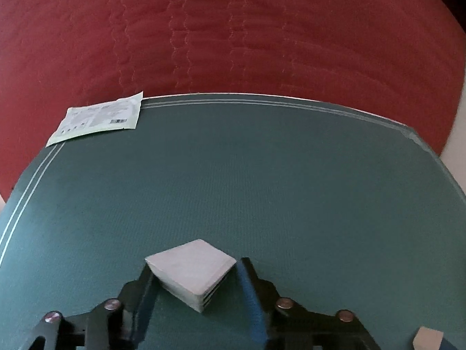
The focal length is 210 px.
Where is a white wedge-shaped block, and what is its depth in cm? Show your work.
Location: (192, 274)
Opposite edges: (165, 250), (218, 287)
Apparent span = √((218 − 165)² + (287 − 250)²) = 65 px
Actual span ≈ 3.4 cm
Distance from the camera = focal length × actual span / apparent span = 210 × 3.4 / 65 = 11.0 cm
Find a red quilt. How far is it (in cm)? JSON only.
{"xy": [199, 35], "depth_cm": 26.6}
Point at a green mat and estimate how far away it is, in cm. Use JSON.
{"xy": [233, 180], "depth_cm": 18.0}
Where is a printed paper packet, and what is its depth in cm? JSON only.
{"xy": [98, 121], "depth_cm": 25.6}
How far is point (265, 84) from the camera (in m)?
0.33
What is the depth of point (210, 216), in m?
0.16
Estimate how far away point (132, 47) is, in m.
0.27
